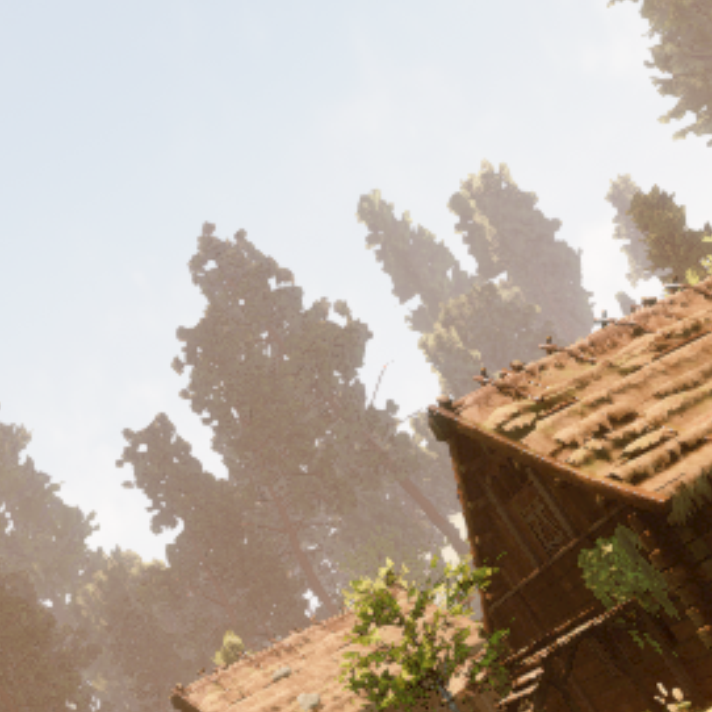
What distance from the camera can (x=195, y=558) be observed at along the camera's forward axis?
252ft

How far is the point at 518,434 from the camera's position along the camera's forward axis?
1736 cm

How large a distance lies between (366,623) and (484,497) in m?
4.07

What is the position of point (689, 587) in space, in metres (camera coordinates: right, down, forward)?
(5.57, 3.92, 13.62)

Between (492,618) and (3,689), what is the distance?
155 ft

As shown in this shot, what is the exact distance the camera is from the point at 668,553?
1388 cm

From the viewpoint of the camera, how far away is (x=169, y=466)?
77636 millimetres

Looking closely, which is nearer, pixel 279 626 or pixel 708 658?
pixel 708 658

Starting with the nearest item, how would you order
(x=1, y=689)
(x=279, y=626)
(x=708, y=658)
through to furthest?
(x=708, y=658) → (x=1, y=689) → (x=279, y=626)

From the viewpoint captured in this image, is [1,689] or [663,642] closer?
[663,642]

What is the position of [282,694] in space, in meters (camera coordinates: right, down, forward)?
(-2.87, 13.31, 30.76)

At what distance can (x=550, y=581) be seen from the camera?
18.0 m

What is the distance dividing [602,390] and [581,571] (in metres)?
3.83

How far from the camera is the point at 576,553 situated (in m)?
16.6

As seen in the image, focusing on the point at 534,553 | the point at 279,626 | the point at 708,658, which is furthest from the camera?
the point at 279,626

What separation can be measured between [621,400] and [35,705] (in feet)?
179

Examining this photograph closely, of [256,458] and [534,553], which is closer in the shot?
[534,553]

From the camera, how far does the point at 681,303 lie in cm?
2136

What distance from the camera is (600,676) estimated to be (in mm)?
17520

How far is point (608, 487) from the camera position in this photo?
14.6 m

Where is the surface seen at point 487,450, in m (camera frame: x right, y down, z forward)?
(2.79, 2.15, 17.89)

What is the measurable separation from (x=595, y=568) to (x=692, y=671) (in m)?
2.58

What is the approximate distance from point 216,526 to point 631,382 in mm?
59714
